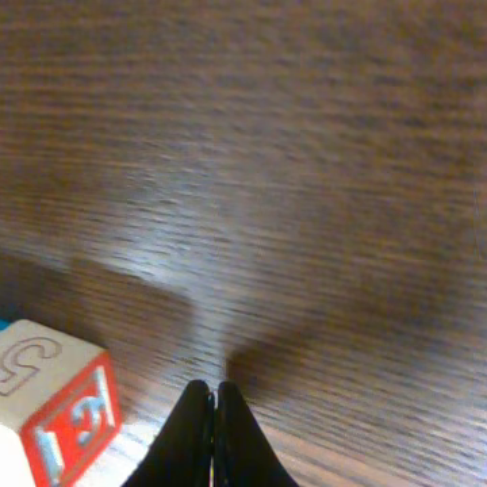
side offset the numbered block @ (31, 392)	1.6 in left.
